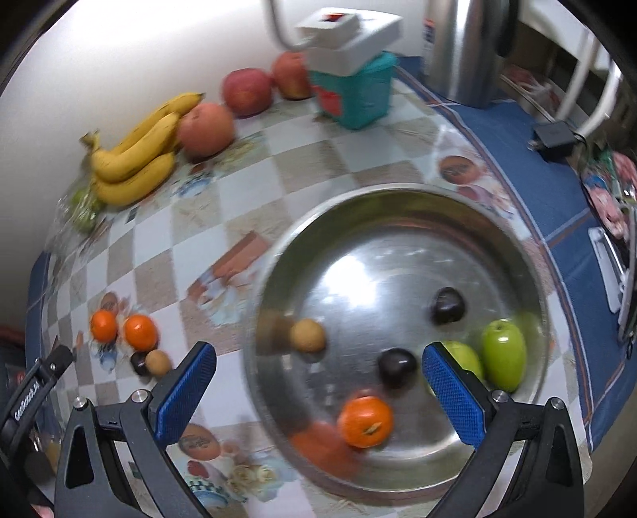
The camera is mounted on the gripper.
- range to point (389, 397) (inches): 6
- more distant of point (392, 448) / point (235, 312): point (235, 312)
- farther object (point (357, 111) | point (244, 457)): point (357, 111)
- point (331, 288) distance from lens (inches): 8
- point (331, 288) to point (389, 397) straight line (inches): 4
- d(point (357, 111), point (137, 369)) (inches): 14
